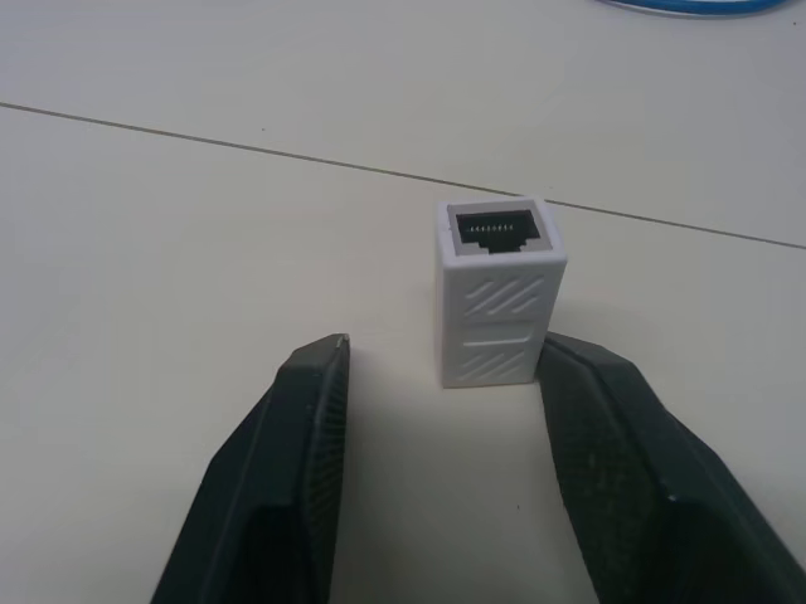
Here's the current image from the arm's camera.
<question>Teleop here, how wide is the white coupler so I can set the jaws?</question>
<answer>2.1 cm.</answer>
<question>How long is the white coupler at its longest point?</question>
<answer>3.6 cm.</answer>
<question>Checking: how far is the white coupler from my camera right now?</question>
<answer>8.3 cm.</answer>
